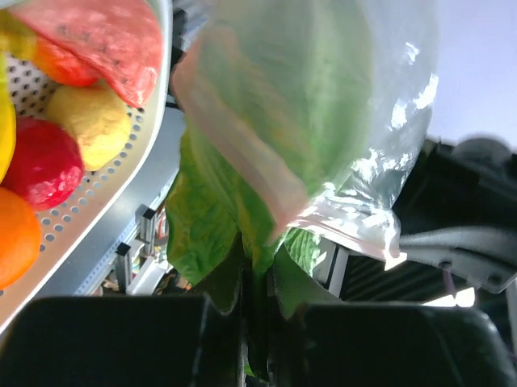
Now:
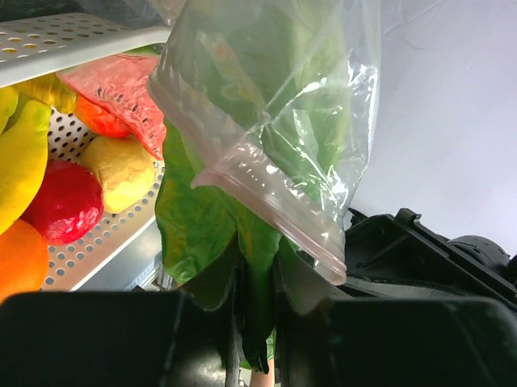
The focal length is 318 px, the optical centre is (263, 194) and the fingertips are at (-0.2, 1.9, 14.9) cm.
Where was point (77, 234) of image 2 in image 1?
[61, 196]
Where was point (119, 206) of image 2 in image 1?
[98, 163]
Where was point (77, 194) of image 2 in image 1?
[55, 154]
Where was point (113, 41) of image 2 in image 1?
out of view
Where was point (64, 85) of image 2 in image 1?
[19, 23]
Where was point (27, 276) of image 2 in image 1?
[23, 244]
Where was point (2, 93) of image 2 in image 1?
out of view
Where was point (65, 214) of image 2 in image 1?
[46, 176]
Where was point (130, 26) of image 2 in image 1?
out of view
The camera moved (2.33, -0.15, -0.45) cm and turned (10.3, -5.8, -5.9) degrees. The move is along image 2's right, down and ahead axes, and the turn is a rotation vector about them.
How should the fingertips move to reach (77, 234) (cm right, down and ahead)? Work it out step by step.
In image 1: (61, 196)
Lens distortion: small
Corrected for the turn = (61, 196) rotated by (-10.3, 5.8, 5.9) degrees = (100, 234)
Shift in x = 100 - 77 = 23 px
Pixels from centre = 100 - 263 = -163 px
Depth = (focal length · move right - pixels from centre · move ahead) / shift = (318 · 2.33 - (-163) · (-0.45)) / 23 = (740.94 - 73.35) / 23 = 667.59 / 23 = 29.0 cm
Right of the camera ≈ -17.2 cm
Down from the camera ≈ 3.7 cm
From the fingertips = (right, down, depth) - fingertips = (-17.2, 3.7, 29.0) - (-0.2, 1.9, 14.9) = (-17.0, 1.8, 14.1) cm
Would closing now pinch that exact spot? no
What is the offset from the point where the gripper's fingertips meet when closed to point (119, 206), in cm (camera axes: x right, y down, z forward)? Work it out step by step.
In image 1: (98, 163)
Lens distortion: small
Corrected for the turn = (98, 163) rotated by (-10.3, 5.8, 5.9) degrees = (139, 206)
Shift in x = 139 - 119 = 20 px
Pixels from centre = 139 - 263 = -124 px
Depth = (focal length · move right - pixels from centre · move ahead) / shift = (318 · 2.33 - (-124) · (-0.45)) / 20 = (740.94 - 55.8) / 20 = 685.14 / 20 = 34.3 cm
Right of the camera = (x - centre x) · depth / focal length = (119 - 263) · 34.3 / 318 = -15.5 cm
Down from the camera = (y - centre y) · depth / focal length = (206 - 194) · 34.3 / 318 = 1.3 cm
From the fingertips = (right, down, depth) - fingertips = (-15.5, 1.3, 34.3) - (-0.2, 1.9, 14.9) = (-15.3, -0.6, 19.4) cm
Would closing now pinch that exact spot? no
